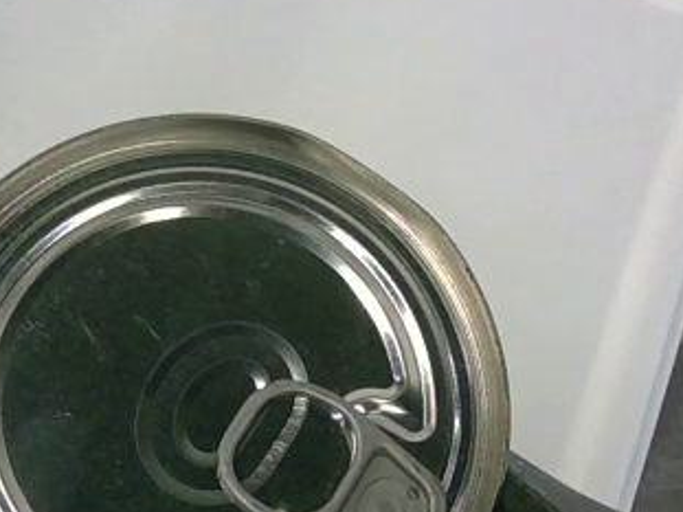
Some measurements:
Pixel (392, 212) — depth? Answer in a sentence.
The z-distance from the camera to pixel (392, 212) is 122 millimetres.

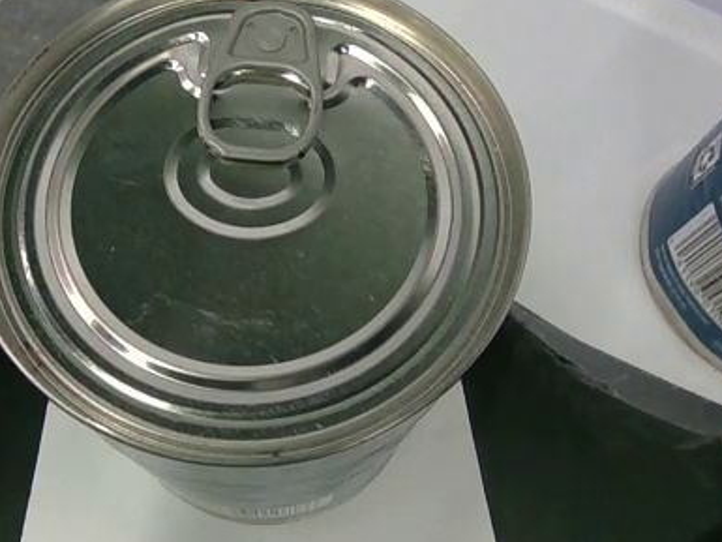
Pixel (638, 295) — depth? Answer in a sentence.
The z-distance from the camera to pixel (638, 295) is 230 millimetres.

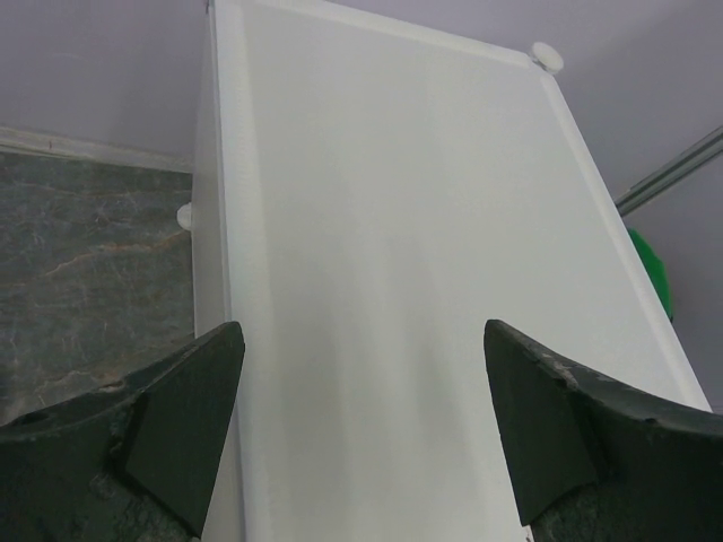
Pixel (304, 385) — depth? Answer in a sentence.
The z-distance from the camera to pixel (304, 385) is 199 millimetres.

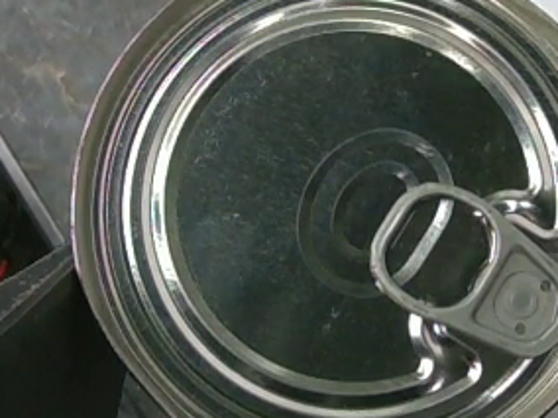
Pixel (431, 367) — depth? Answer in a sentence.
The z-distance from the camera to pixel (431, 367) is 109 millimetres.

